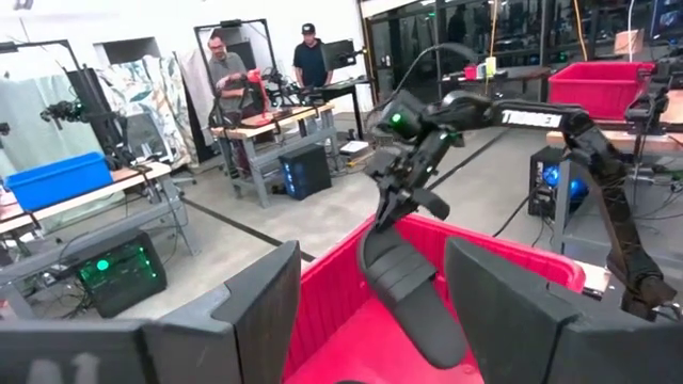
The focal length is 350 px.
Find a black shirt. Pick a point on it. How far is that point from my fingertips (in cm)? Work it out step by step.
Where the fingertips would meet: at (375, 255), depth: about 11.0 cm
Black shirt: at (310, 62), depth: about 431.9 cm
Ahead = object depth - fingertip depth = 431.9 - 11.0 = 420.9 cm
Right of the fingertips: about -43.3 cm
Down from the fingertips: about -168.5 cm
Total distance = sqrt(ahead^2 + right^2 + down^2) = sqrt(420.9^2 + (-43.3)^2 + (-168.5)^2) = 455.4 cm
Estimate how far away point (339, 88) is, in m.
4.370
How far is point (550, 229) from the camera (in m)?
2.444
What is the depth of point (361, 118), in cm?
569.1
